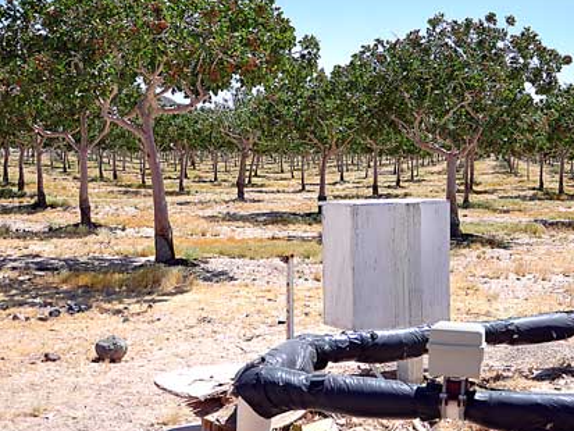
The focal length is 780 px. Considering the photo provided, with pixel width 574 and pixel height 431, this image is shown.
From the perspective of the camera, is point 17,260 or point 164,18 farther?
point 17,260

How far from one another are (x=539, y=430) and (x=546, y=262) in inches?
618

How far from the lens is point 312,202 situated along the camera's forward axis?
166 feet

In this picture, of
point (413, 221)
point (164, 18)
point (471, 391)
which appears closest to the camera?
point (471, 391)

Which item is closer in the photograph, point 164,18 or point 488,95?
point 164,18

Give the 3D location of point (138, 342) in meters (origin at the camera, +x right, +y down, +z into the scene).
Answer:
(-2.30, 1.97, 12.27)

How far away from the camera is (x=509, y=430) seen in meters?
6.82

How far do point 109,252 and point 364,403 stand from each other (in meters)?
17.9

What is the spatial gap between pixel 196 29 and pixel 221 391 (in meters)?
12.7

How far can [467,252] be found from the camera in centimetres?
2476

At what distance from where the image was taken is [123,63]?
19633 mm

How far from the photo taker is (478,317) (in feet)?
45.4

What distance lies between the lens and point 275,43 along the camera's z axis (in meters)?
20.3

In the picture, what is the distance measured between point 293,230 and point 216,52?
13686mm

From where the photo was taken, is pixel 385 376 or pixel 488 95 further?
pixel 488 95

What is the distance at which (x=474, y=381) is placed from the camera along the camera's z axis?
945 centimetres

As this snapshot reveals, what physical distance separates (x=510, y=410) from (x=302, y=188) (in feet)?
188

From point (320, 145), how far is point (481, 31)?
56.3ft

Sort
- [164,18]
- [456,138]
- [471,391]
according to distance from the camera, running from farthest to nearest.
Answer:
[456,138]
[164,18]
[471,391]

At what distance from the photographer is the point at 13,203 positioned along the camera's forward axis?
43484 millimetres

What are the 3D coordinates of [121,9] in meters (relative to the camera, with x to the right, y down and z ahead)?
(-3.81, -4.76, 18.33)

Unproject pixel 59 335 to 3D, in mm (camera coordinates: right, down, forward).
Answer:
(-3636, 1922, 12731)

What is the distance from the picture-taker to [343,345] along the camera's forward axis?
28.4 feet
